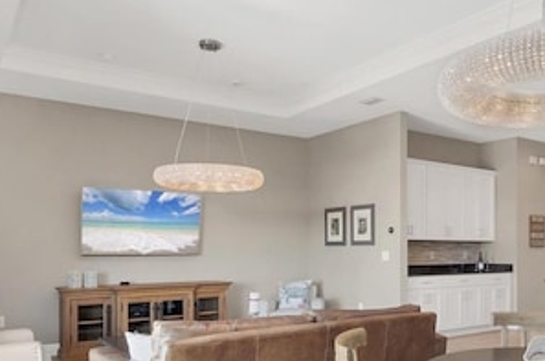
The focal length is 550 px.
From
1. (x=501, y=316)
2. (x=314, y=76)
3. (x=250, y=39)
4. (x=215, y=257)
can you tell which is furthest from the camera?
(x=215, y=257)

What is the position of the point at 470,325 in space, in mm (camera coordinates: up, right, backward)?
(-1953, 2677, -6907)

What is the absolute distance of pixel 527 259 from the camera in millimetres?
7365

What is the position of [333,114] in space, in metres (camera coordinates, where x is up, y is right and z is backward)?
(0.79, 0.77, -6.74)

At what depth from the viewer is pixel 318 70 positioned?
5.81 meters

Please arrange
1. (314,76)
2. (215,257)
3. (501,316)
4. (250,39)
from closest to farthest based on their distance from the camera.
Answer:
(501,316), (250,39), (314,76), (215,257)

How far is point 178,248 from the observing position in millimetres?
7017

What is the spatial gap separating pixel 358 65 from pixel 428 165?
208 centimetres

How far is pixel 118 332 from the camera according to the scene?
6094 mm

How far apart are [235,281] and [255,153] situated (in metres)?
1.79

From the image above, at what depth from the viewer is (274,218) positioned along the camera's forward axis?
25.5 feet

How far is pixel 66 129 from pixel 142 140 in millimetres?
825

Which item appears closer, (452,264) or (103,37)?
(103,37)

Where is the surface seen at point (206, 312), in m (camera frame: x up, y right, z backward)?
(-1.64, -0.78, -6.79)

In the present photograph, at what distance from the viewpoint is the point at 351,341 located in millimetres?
2139

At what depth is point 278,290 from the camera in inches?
300

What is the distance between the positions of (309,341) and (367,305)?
3.59 m

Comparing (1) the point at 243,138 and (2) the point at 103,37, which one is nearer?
(2) the point at 103,37

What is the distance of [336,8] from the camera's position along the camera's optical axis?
4.30m

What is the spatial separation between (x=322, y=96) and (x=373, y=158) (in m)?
1.09

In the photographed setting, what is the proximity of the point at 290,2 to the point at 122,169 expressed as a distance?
3481 mm

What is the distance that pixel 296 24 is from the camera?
184 inches

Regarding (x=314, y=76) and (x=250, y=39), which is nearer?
(x=250, y=39)
